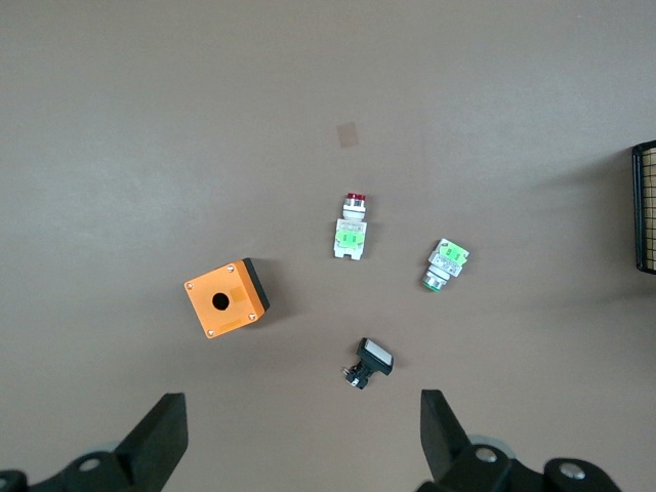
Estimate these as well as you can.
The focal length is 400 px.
Less than 10 in between the lens and the spot at (x=377, y=403)?
Nope.
What distance separates the spot at (x=63, y=202) from the camera, in inches? Leave out the unit.
22.1
Let me know the depth of the spot at (x=304, y=56). [inches] Leave out the unit.
20.0
Quick sanity check: the spot at (x=306, y=83) more than 10 in out from the camera?
Yep.
How far are the spot at (x=377, y=403) and the spot at (x=63, y=202) from each other, in inches? Leave out the unit.
20.8
In this picture, how far from the camera is the spot at (x=121, y=223), in inches? Leave out the unit.
21.9
I'm wondering how far the spot at (x=121, y=223) is from the spot at (x=191, y=156). [inches] Leave out the unit.
5.5
